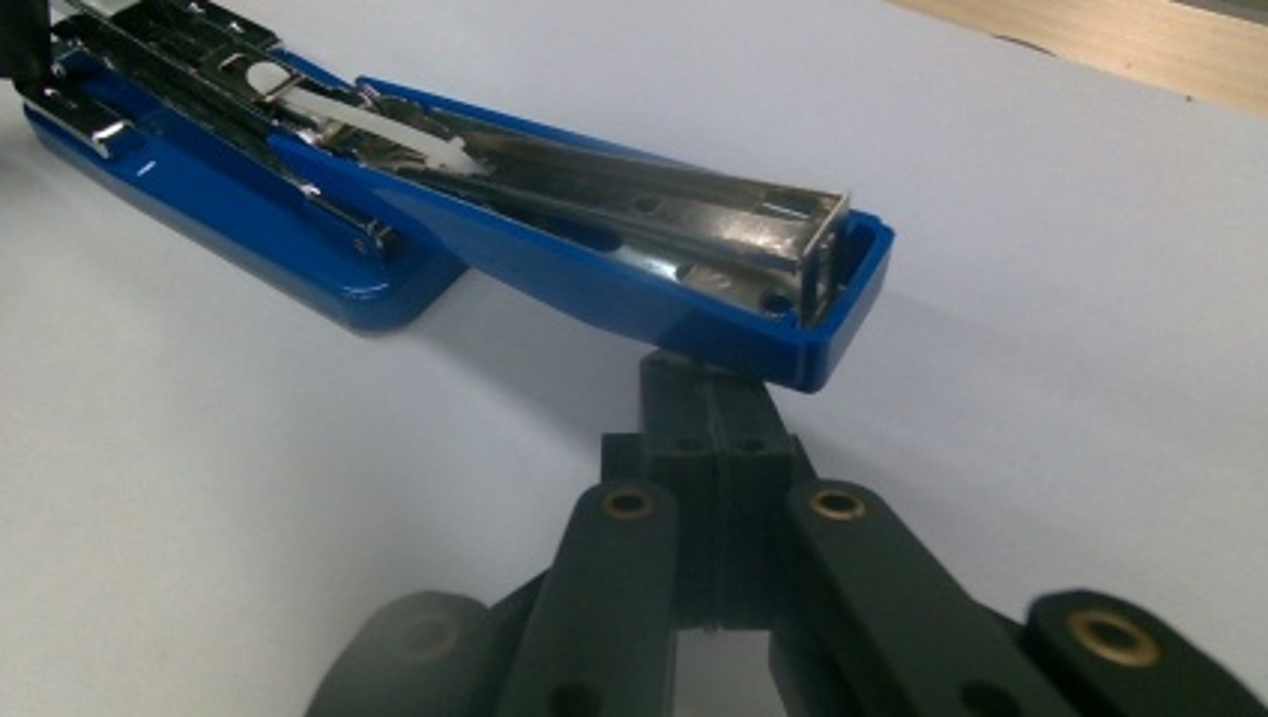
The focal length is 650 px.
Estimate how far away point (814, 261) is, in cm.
7.6
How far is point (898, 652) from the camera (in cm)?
4.9
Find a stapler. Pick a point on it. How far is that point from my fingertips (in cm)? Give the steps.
Where the fingertips would meet: pixel (684, 395), depth: about 11.2 cm
Stapler: pixel (363, 186), depth: about 11.8 cm
Ahead = object depth - fingertip depth = 11.8 - 11.2 = 0.6 cm
Right of the fingertips: about -5.8 cm
Down from the fingertips: about -3.8 cm
Total distance = sqrt(ahead^2 + right^2 + down^2) = sqrt(0.6^2 + (-5.8)^2 + (-3.8)^2) = 7.0 cm
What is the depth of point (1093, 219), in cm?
15.5
